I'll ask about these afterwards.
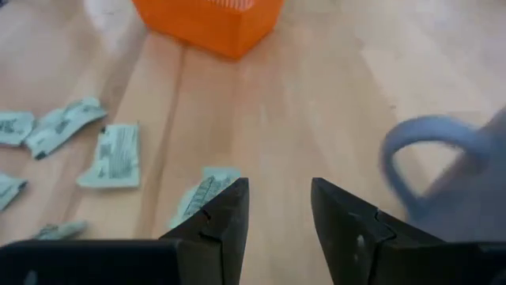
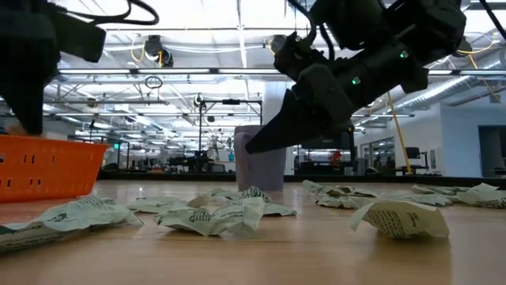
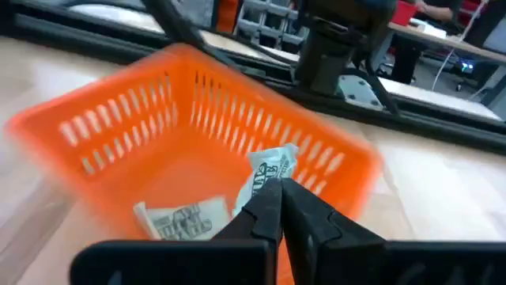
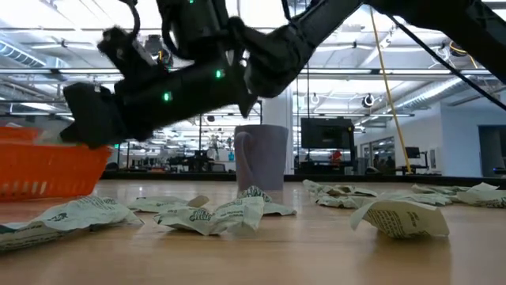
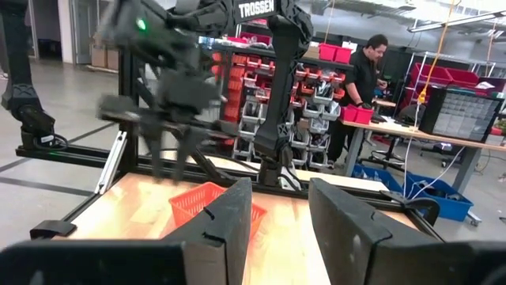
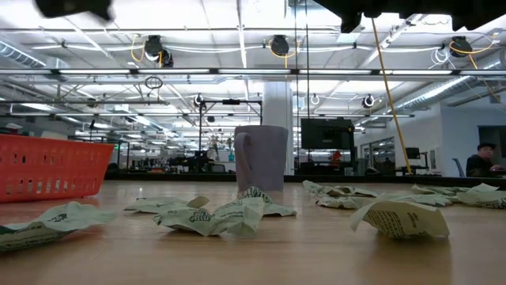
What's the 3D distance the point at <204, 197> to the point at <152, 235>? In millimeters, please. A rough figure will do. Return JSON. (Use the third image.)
{"value_mm": 42}
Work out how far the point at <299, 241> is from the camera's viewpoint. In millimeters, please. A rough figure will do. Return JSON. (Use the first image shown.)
{"value_mm": 149}
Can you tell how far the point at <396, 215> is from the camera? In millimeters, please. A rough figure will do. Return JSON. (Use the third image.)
{"value_mm": 208}
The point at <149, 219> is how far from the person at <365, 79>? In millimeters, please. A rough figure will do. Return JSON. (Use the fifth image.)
{"value_mm": 2126}
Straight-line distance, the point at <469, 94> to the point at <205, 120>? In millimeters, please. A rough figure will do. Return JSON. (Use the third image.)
{"value_mm": 3805}
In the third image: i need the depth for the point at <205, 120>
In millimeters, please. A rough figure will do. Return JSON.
{"value_mm": 202}
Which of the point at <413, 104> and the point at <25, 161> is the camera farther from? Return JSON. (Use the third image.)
{"value": "point at <413, 104>"}
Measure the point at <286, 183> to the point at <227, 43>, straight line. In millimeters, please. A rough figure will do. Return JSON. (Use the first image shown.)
{"value_mm": 145}
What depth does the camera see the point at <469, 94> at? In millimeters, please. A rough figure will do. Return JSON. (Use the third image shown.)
{"value_mm": 2968}
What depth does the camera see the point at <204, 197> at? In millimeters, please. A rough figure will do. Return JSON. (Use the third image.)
{"value_mm": 171}
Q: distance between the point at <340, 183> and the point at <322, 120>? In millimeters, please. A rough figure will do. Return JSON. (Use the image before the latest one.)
{"value_mm": 1467}
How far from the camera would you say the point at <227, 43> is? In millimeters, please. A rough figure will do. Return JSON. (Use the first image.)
{"value_mm": 239}
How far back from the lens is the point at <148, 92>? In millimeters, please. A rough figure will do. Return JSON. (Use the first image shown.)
{"value_mm": 223}
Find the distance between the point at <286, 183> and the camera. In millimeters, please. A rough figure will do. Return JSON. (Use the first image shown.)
{"value_mm": 173}
